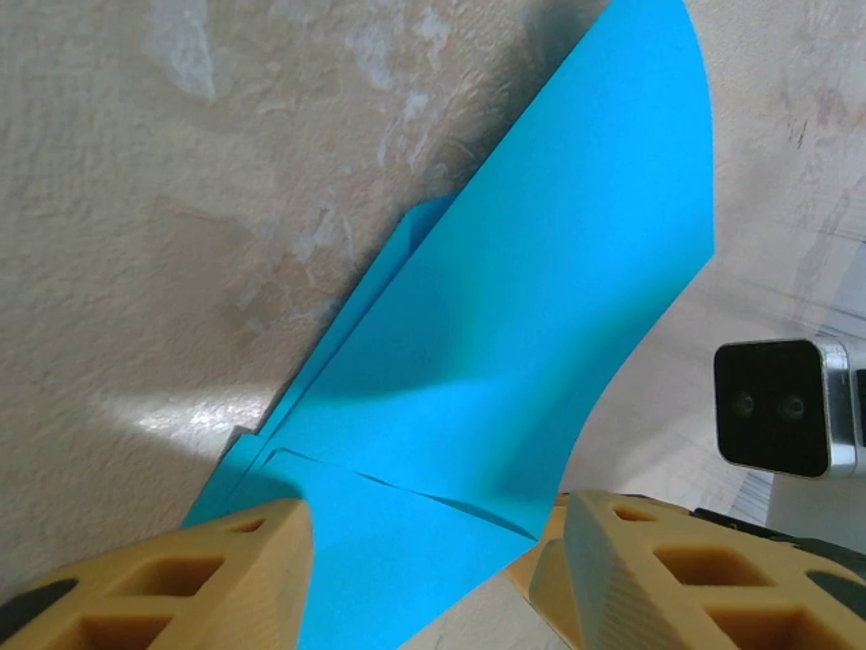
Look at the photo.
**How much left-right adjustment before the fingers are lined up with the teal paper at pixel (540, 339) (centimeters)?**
2.5 cm to the right

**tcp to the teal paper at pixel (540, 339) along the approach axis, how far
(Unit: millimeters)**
roughly 37 mm

